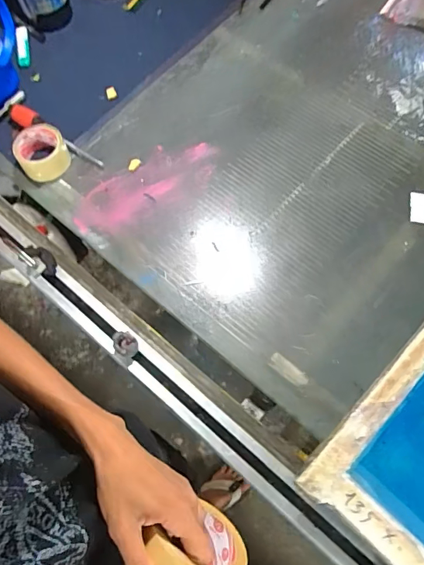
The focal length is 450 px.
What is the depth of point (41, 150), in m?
0.823
